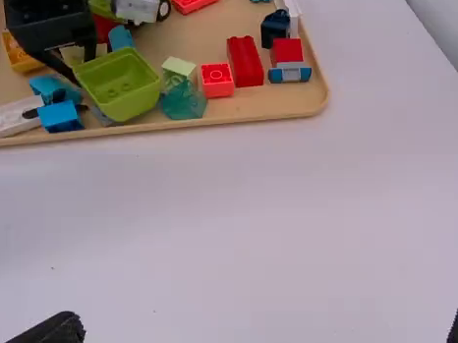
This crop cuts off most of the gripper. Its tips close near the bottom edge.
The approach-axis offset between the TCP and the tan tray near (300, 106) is 0.354 meters.
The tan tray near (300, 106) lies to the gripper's right.
